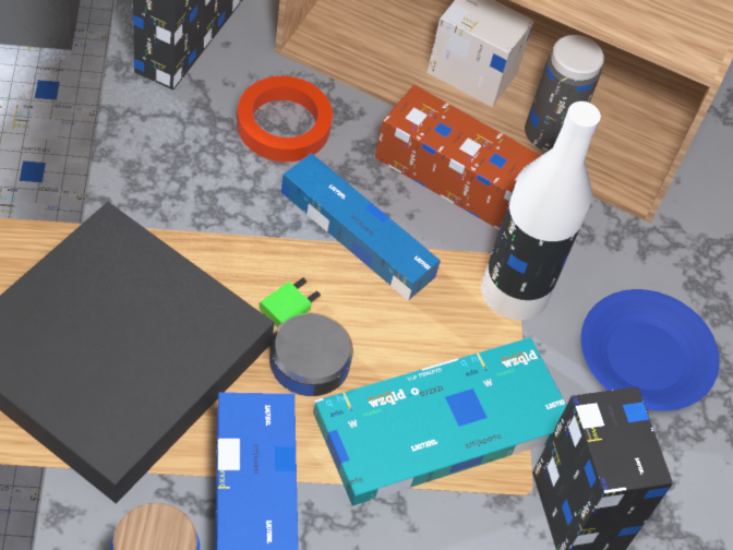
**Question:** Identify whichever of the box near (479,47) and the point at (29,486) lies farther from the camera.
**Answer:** the point at (29,486)

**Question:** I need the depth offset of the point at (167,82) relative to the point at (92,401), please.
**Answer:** 28 centimetres

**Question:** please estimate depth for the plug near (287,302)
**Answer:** 148 centimetres

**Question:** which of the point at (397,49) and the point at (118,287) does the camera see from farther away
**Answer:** the point at (397,49)

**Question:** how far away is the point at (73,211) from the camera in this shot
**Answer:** 248 centimetres

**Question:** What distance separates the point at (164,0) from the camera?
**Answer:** 153 centimetres

